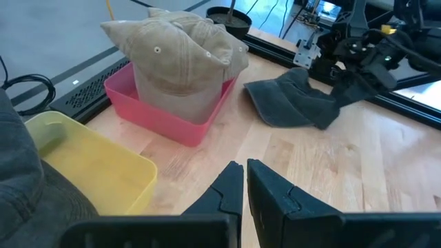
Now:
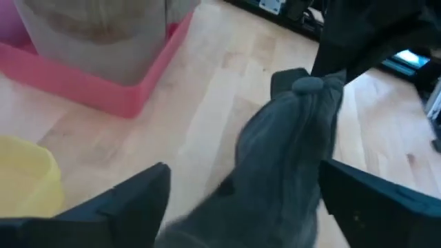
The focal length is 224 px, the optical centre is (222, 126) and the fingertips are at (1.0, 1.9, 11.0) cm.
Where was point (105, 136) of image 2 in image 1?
[177, 158]
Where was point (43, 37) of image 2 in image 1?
[147, 91]
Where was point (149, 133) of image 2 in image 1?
[207, 158]
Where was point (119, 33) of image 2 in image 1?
[194, 89]
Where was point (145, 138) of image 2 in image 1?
[203, 162]
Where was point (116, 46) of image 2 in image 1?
[190, 97]
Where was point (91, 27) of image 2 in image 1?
[180, 87]
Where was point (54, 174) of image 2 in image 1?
[155, 180]
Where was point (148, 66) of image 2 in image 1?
[211, 111]
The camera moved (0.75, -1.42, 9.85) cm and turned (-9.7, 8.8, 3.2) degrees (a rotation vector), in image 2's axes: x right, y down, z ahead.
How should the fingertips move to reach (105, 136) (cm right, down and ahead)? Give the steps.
In image 1: (177, 158)
Lens distortion: small
Corrected for the turn = (177, 158) rotated by (9.7, -8.8, -3.2) degrees = (141, 124)
Disparity in x = 141 - 105 = 36 px
Pixels from centre = 141 - 222 = -81 px
Depth = (focal length × move right - pixels from centre × move ahead) / disparity = (224 × 0.75 - (-81) × 9.85) / 36 = (168 - (-797.85)) / 36 = 965.85 / 36 = 26.8 cm
Right of the camera = (x - centre x) × depth / focal length = (105 - 222) × 26.8 / 224 = -14.0 cm
Down from the camera = (y - centre y) × depth / focal length = (136 - 126) × 26.8 / 224 = 1.2 cm
From the fingertips = (right, down, depth) - fingertips = (-14.0, 1.2, 26.8) - (1.0, 1.9, 11.0) = (-15.0, -0.7, 15.8) cm
Between the fingers? no
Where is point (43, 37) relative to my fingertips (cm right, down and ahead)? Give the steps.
In image 1: (147, 91)
Lens distortion: small
Corrected for the turn = (147, 91) rotated by (9.7, -8.8, -3.2) degrees = (99, 53)
Disparity in x = 99 - 43 = 56 px
Pixels from centre = 99 - 222 = -123 px
Depth = (focal length × move right - pixels from centre × move ahead) / disparity = (224 × 0.75 - (-123) × 9.85) / 56 = (168 - (-1211.55)) / 56 = 1379.55 / 56 = 24.6 cm
Right of the camera ≈ -19.9 cm
Down from the camera ≈ -9.9 cm
From the fingertips = (right, down, depth) - fingertips = (-19.9, -9.9, 24.6) - (1.0, 1.9, 11.0) = (-20.9, -11.8, 13.6) cm
Between the fingers? no
